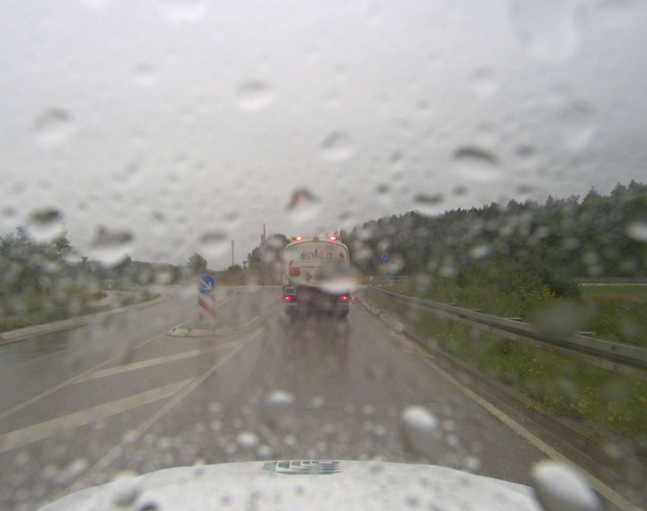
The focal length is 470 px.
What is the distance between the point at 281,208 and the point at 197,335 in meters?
5.75

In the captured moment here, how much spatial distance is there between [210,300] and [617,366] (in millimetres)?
11018

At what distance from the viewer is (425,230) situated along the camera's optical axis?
261ft

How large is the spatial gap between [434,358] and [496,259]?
36.4m

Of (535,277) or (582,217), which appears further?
(582,217)

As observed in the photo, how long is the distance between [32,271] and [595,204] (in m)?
70.5

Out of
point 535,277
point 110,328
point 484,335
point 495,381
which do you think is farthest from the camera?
point 535,277

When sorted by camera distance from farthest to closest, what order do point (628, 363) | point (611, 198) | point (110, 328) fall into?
point (611, 198)
point (110, 328)
point (628, 363)

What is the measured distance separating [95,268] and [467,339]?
67176 mm

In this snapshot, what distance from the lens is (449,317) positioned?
425 inches

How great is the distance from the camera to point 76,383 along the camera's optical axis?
23.0 ft

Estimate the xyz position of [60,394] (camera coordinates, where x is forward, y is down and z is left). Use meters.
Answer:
(6.22, 1.90, 3.67)

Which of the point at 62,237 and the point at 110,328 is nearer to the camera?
the point at 110,328

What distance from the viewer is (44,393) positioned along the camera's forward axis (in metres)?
6.29

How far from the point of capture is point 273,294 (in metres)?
16.9

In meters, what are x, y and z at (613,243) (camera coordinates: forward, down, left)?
(68.50, -1.51, -39.95)

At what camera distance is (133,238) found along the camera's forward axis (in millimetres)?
13110

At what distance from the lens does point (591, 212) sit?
7043cm

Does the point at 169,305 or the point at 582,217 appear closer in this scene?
the point at 169,305

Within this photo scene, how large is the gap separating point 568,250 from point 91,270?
68927 millimetres

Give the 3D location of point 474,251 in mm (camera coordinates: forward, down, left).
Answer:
(73316, -449, -22620)

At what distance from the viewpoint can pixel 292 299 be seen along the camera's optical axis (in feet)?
54.3

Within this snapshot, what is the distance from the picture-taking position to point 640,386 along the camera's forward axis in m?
4.89
